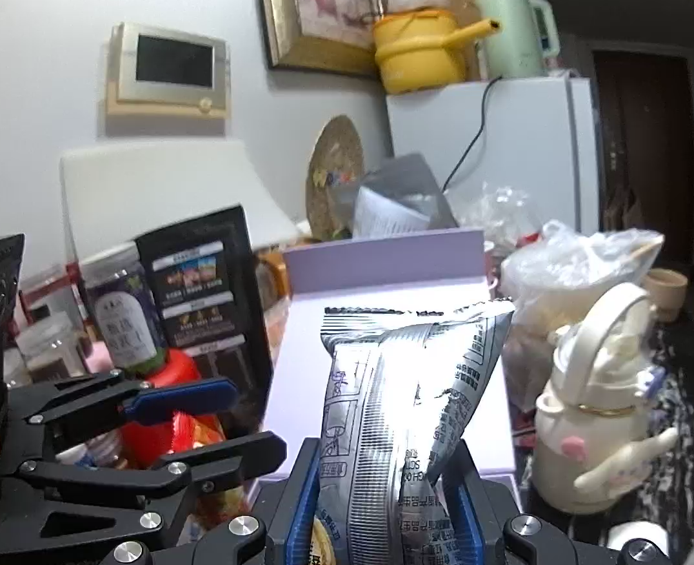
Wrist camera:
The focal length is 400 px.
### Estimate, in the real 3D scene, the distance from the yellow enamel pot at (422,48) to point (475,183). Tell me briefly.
Around 0.36 meters.

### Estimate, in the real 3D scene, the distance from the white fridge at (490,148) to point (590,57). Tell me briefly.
Around 2.98 meters.

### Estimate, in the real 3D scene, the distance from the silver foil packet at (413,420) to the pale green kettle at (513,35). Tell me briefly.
Around 0.98 meters.

